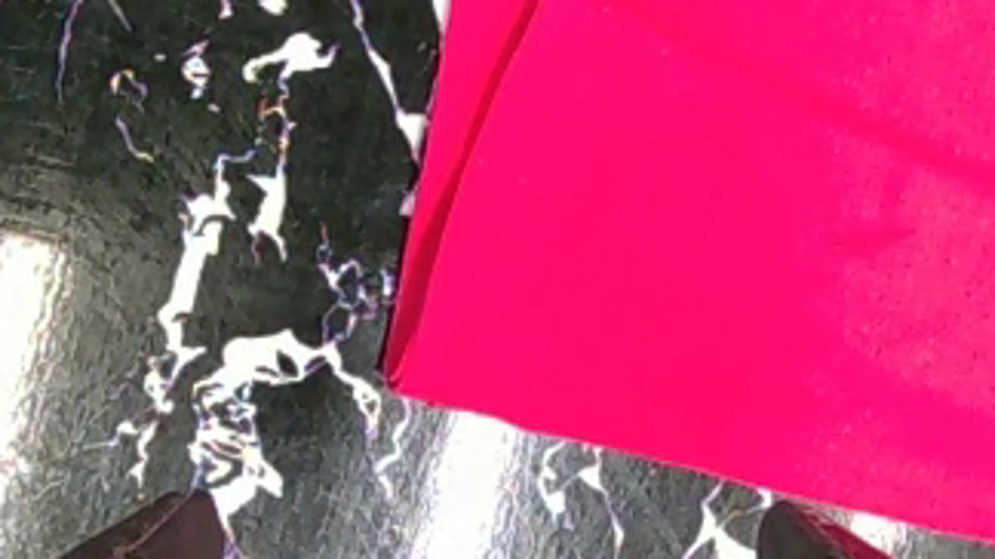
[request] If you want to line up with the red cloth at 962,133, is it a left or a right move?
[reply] right
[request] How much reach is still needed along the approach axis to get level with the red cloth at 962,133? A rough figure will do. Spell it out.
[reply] nineteen centimetres
